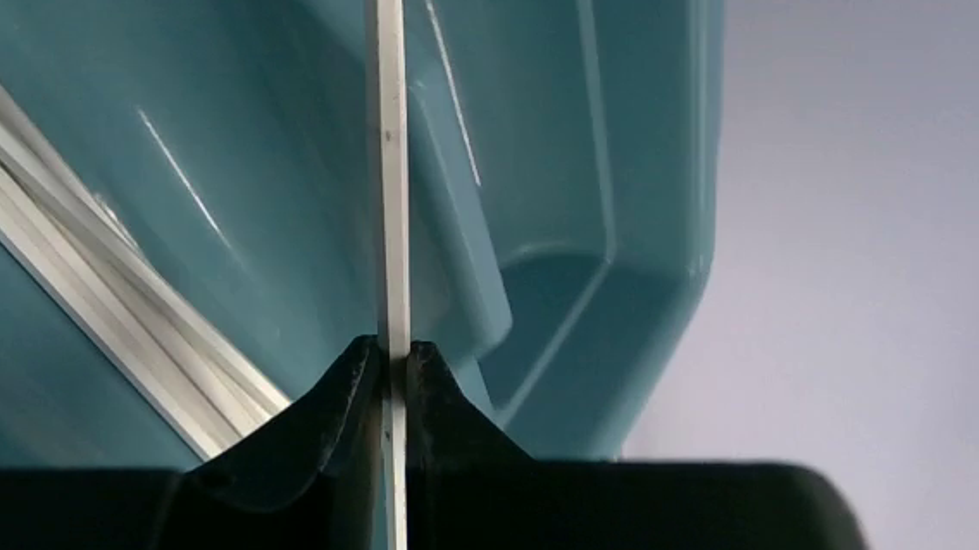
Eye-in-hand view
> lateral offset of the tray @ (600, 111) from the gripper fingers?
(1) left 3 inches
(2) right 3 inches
2
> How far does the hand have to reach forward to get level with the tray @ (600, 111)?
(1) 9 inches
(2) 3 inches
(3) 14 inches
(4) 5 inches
4
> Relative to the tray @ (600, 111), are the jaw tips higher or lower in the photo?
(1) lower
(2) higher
1
